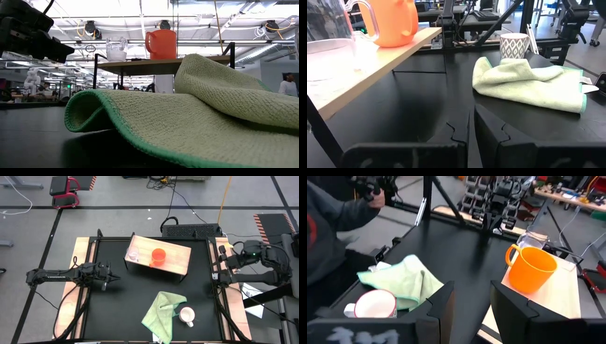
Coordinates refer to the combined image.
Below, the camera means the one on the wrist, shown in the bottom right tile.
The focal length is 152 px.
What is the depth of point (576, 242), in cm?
275.6
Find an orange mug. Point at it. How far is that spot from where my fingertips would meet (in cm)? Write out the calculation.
Where the fingertips would meet: pixel (471, 286), depth ≈ 10.9 cm
Orange mug: pixel (531, 275), depth ≈ 33.1 cm
Forward = object depth − fingertip depth = 33.1 − 10.9 = 22.2 cm
Right of the fingertips ≈ 15.3 cm
Down from the fingertips ≈ 1.2 cm
Distance = √(forward² + right² + down²) = √(22.2² + 15.3² + 1.2²) = 27.0 cm
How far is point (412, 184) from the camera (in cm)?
323.3
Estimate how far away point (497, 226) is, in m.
0.62
